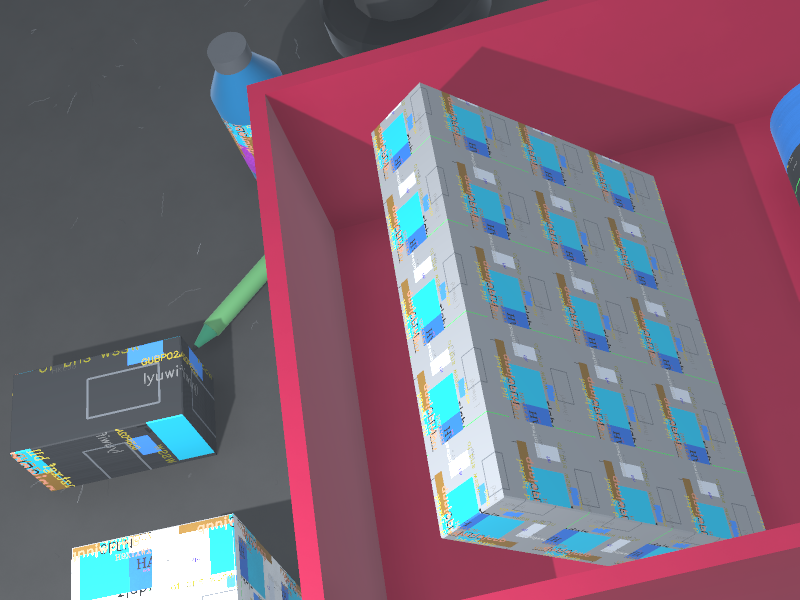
How far away does pixel (719,35) sit from the point where this was shot in cm?

Estimated at 92.2 centimetres.

is the box at (552,343) closer than 100 centimetres to the camera

yes

Report the depth value at pixel (573,133). Answer in cm.

Roughly 98.7 centimetres from the viewpoint.

Quick one: depth of pixel (501,159) in cm?

Roughly 85.1 centimetres from the viewpoint.

More than 43 centimetres between the camera and pixel (778,258)?

yes

